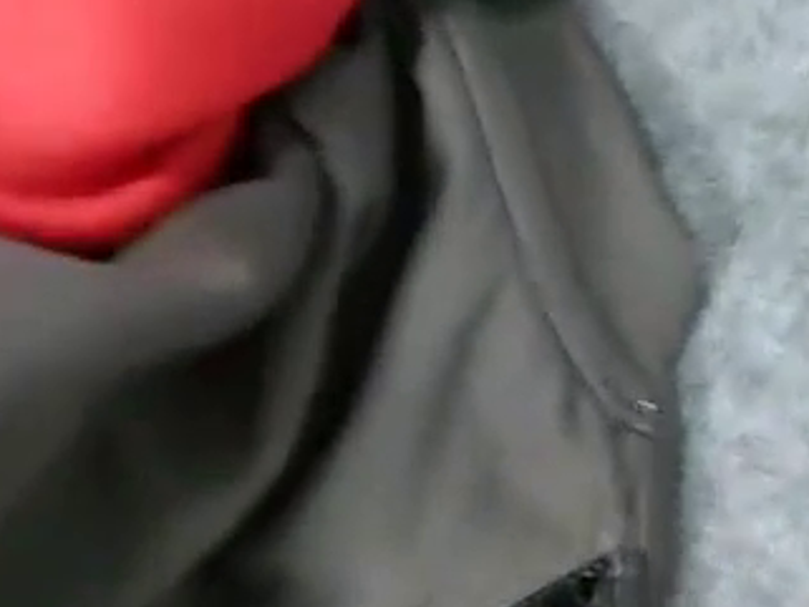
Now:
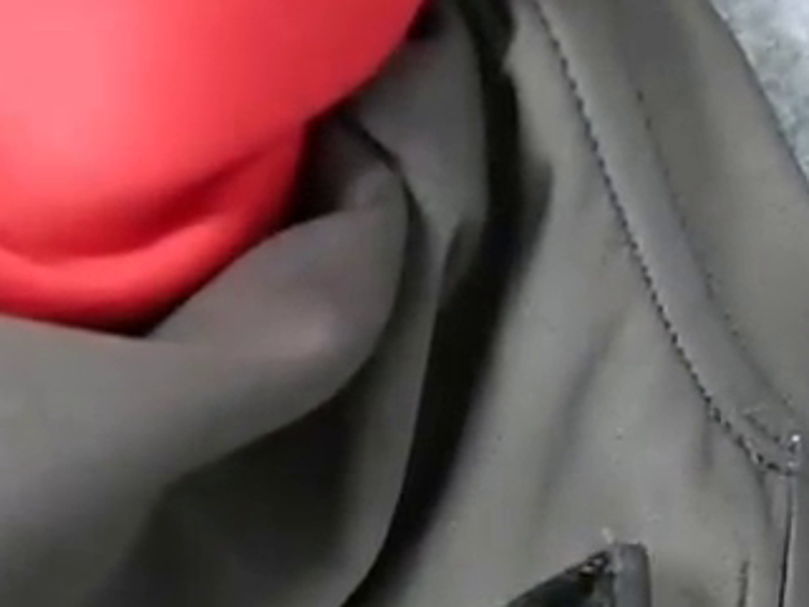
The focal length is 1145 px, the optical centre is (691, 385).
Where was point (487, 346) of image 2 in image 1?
[387, 304]
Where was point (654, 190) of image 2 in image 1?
[533, 184]
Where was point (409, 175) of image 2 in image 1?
[327, 155]
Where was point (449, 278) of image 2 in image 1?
[358, 244]
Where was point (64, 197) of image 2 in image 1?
[43, 148]
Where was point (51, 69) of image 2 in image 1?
[42, 46]
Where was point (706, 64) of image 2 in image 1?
[588, 86]
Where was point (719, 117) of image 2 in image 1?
[596, 130]
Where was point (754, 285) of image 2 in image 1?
[619, 273]
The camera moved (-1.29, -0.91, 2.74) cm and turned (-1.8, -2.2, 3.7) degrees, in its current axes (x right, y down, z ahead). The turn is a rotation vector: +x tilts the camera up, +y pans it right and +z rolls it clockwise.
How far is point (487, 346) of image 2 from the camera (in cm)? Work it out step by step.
Match in image 1: (387, 304)
Lens distortion: small
Corrected for the turn = (387, 304) rotated by (1.8, 2.2, -3.7) degrees = (427, 287)
Parallax in x = 427 − 487 = -60 px
Pixels from centre = 427 − 691 = -264 px
Depth = (focal length × move right − pixels from centre × move ahead) ÷ parallax = (1145 × (-1.29) − (-264) × 2.74) ÷ (-60) = (-1477.05 − (-723.36)) ÷ (-60) = -753.69 ÷ (-60) = 12.6 cm
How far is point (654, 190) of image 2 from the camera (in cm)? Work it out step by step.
Match in image 1: (533, 184)
Lens distortion: small
Corrected for the turn = (533, 184) rotated by (1.8, 2.2, -3.7) degrees = (563, 157)
Parallax in x = 563 − 654 = -91 px
Pixels from centre = 563 − 691 = -128 px
Depth = (focal length × move right − pixels from centre × move ahead) ÷ parallax = (1145 × (-1.29) − (-128) × 2.74) ÷ (-91) = (-1477.05 − (-350.72)) ÷ (-91) = -1126.33 ÷ (-91) = 12.4 cm
